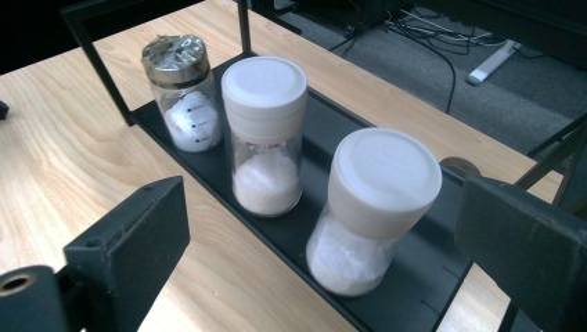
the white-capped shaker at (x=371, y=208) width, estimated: 5 cm
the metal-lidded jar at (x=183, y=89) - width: 6 cm
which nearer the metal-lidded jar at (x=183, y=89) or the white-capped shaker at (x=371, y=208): The white-capped shaker
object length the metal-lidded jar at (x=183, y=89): 12 cm
